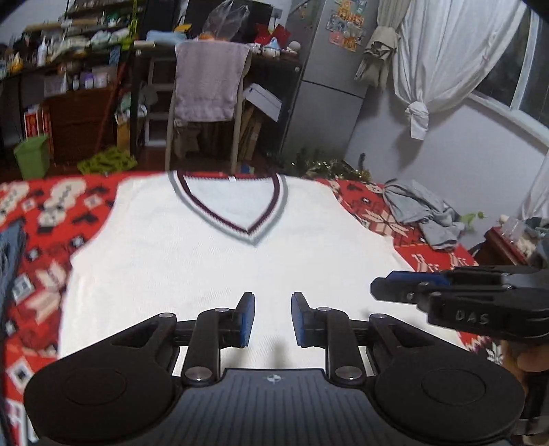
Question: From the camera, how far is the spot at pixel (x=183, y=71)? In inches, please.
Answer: 33.8

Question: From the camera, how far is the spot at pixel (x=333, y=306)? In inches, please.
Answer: 10.4

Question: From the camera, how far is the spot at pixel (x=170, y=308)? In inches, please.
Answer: 8.5

